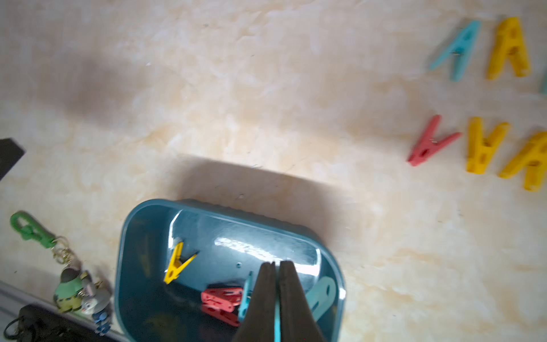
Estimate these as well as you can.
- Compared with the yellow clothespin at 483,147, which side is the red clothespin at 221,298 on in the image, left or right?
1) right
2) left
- 2
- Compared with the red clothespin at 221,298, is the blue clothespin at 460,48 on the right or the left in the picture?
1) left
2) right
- 2
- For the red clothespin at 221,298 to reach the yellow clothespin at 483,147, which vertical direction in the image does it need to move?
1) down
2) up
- 2
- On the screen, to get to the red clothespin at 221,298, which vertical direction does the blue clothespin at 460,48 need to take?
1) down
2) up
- 1
